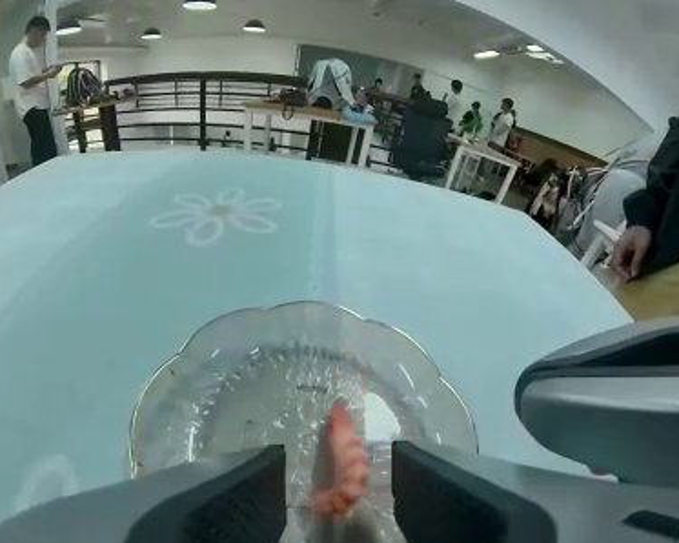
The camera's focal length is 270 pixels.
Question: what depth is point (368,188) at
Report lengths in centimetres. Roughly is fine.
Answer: 47

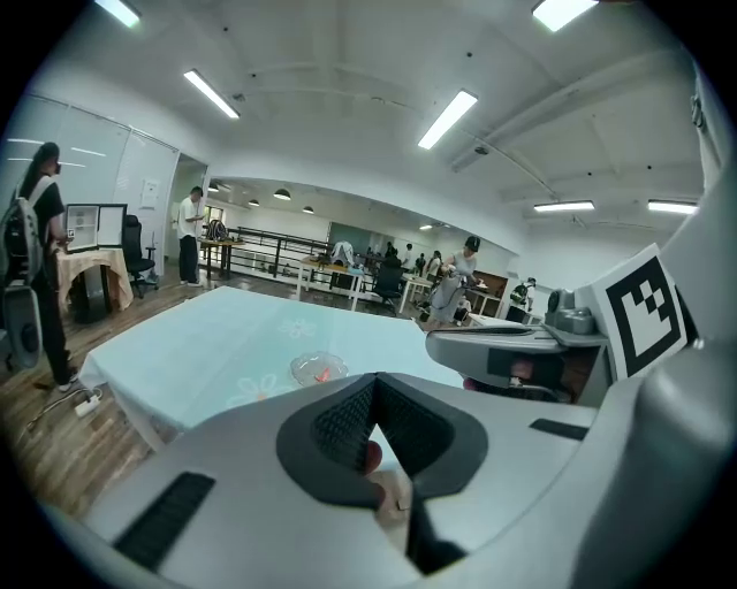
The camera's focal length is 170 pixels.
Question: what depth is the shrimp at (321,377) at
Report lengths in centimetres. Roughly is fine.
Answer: 45

